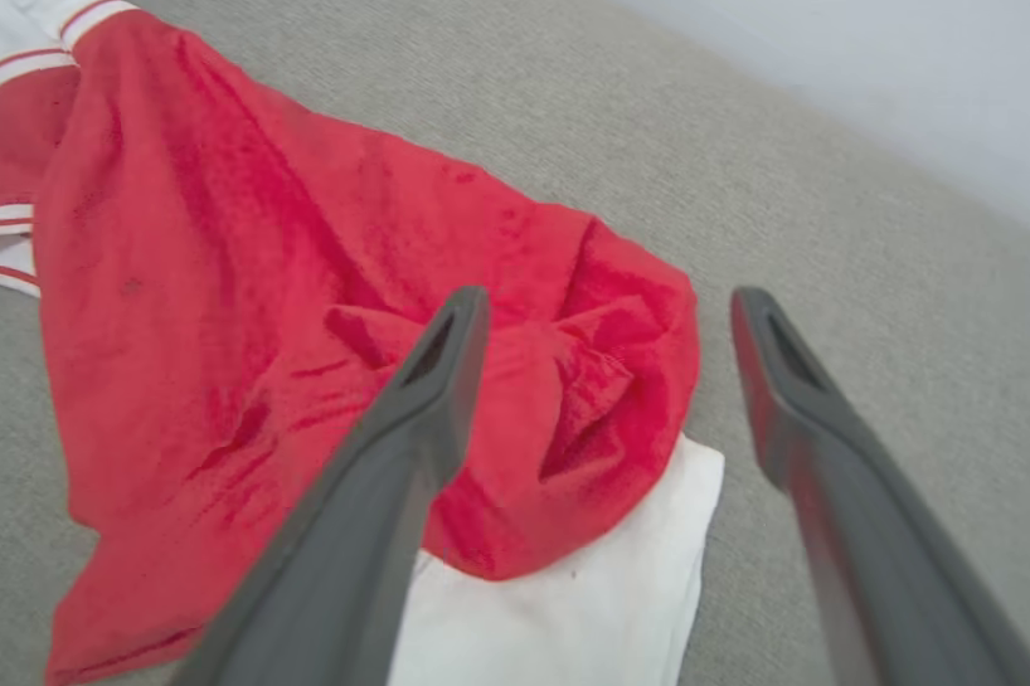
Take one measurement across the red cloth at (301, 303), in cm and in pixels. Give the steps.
Real span ≈ 22.6 cm
Edges: (46, 359), (615, 235)
Apparent span = √((615 - 46)² + (359 - 235)²) = 582 px
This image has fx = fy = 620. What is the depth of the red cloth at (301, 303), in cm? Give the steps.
Distance = focal length · real span / apparent span = 620 · 22.6 / 582 = 24.1 cm
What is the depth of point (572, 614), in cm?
22.5
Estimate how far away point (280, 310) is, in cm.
24.8
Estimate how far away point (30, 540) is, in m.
0.211
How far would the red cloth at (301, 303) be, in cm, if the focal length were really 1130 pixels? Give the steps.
Distance = focal length · real span / apparent span = 1130 · 22.6 / 582 = 43.9 cm
